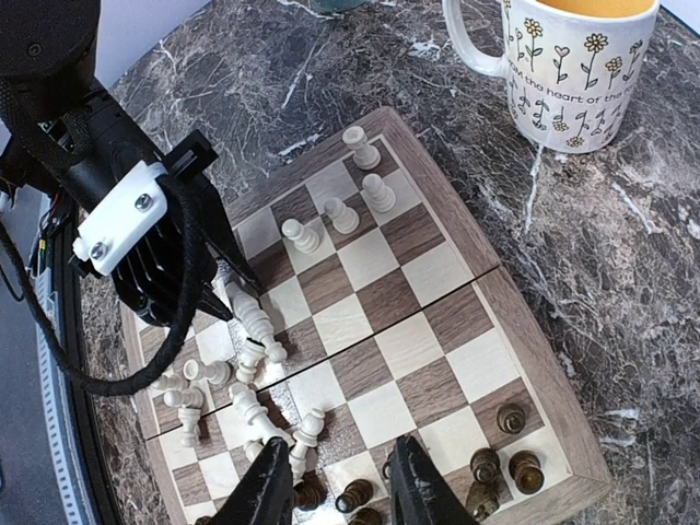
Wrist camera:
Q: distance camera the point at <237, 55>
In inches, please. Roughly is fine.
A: Approx. 15 in.
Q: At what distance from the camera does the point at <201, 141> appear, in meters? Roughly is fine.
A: Approx. 0.18 m.
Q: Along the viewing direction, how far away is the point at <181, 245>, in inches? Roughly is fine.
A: Approx. 5 in.
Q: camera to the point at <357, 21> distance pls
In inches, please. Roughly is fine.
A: Approx. 13 in.
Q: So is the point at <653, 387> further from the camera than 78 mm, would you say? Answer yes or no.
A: Yes.
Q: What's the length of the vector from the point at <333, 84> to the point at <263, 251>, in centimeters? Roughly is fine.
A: Approx. 17 cm.
